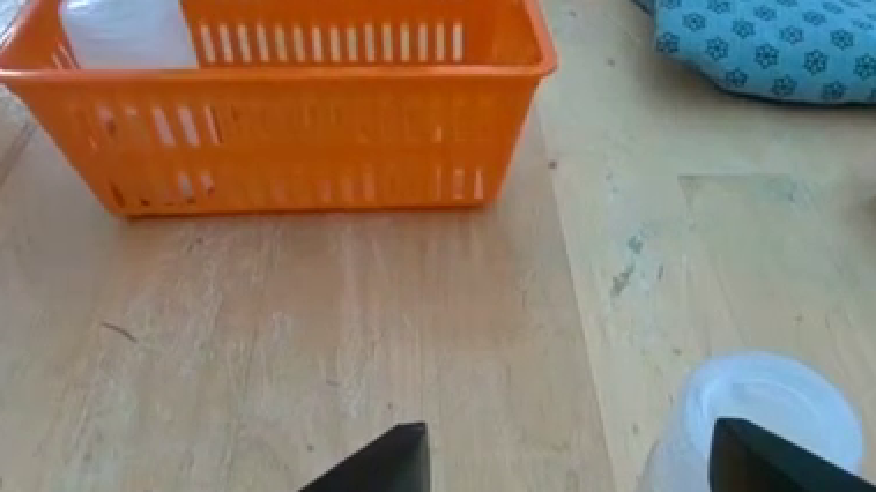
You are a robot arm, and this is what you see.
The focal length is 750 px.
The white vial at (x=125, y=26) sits 20.3 cm from the camera.
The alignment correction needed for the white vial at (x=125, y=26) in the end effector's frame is 11.1 cm to the left and 6.1 cm up.
